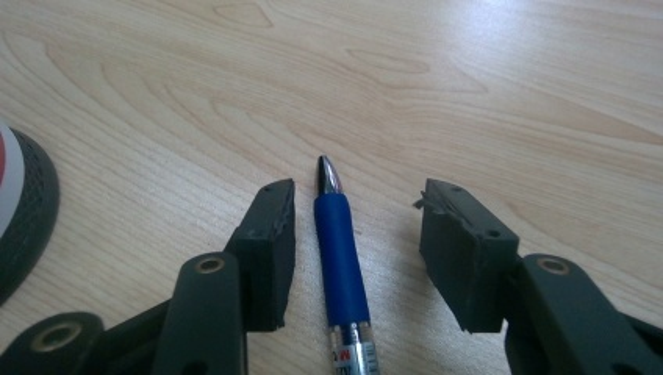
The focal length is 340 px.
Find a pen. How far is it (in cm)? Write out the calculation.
Pixel: (349, 316)
Edges: (323, 270), (359, 263)
Apparent size = √((359 - 323)² + (270 - 263)²) = 37 px
Physical size ≈ 1.0 cm
Depth = focal length · physical size / apparent size = 340 · 1.0 / 37 = 9.2 cm
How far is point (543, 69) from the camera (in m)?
0.15
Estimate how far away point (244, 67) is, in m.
0.14
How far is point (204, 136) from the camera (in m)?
0.13
